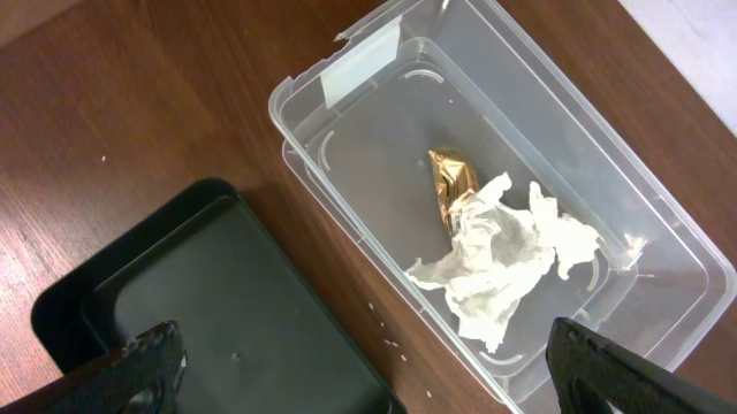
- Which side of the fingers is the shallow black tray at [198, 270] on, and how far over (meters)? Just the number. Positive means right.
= -0.154
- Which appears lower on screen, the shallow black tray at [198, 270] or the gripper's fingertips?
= the gripper's fingertips
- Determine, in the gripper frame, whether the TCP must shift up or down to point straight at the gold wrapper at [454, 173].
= down
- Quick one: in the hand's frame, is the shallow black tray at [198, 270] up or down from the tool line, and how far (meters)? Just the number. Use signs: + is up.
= -0.126
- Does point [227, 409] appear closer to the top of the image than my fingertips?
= no
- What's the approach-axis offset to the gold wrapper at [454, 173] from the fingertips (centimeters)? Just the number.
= 24.2
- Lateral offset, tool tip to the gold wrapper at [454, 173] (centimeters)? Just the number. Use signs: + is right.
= +7.5
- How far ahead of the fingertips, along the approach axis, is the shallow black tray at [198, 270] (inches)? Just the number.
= 8.1
